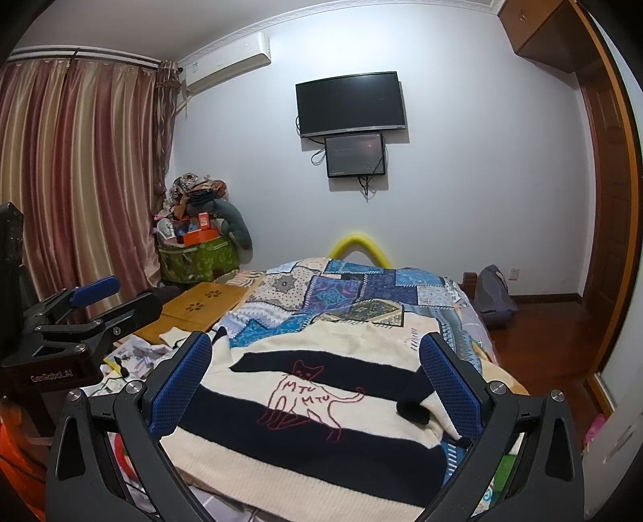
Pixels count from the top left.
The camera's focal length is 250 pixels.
**Question:** distance from camera to the bag at column 494, row 297?
**Answer:** Approx. 4.1 ft

**Question:** What depth would a depth sensor at the camera report for pixel column 205, row 95?
**Answer:** Approx. 5.6 ft

**Question:** Now find how far pixel column 484, row 279 is from the bag at column 494, row 297.
**Answer:** Approx. 0.6 ft

**Question:** Depth of pixel column 501, row 233 from the viewer?
**Answer:** Approx. 4.6 ft

**Question:** Depth of pixel column 515, row 236 from the viewer?
**Answer:** Approx. 4.5 ft

**Question:** closer one? pixel column 199, row 349 / pixel column 484, row 279
**Answer:** Pixel column 199, row 349

**Question:** Give me the depth of pixel column 524, row 241.
**Answer:** Approx. 4.4 ft

**Question:** Report the point-to-point distance between pixel column 515, row 236 and pixel column 205, row 95.
**Answer:** Approx. 9.3 ft

